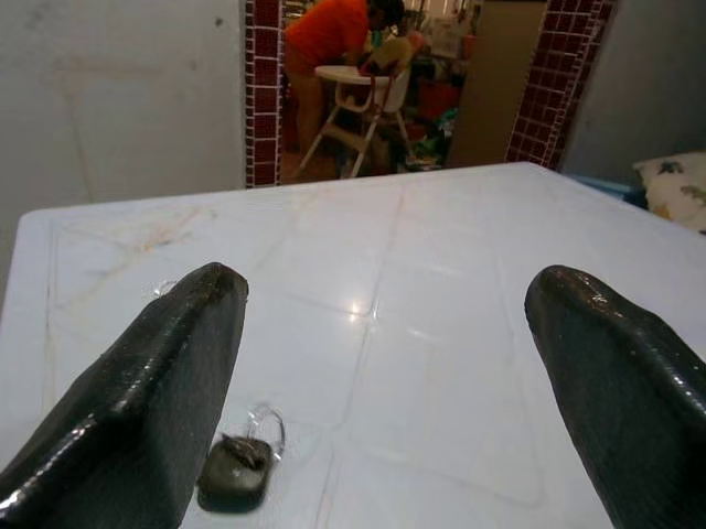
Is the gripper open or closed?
Open

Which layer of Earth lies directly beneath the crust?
The mantle

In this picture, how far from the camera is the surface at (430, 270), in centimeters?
I'd say 43.3 cm.

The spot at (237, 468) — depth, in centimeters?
It's 22.0 cm away.

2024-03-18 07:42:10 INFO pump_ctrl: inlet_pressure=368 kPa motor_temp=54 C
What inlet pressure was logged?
368 kPa

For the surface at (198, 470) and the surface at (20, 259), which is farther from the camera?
The surface at (20, 259) is farther.

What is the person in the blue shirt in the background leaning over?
The shirt is orange; they're by a high chair.

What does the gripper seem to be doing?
Reaching for a small item on the table

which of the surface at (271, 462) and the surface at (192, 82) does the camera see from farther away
The surface at (192, 82), it's more distant.

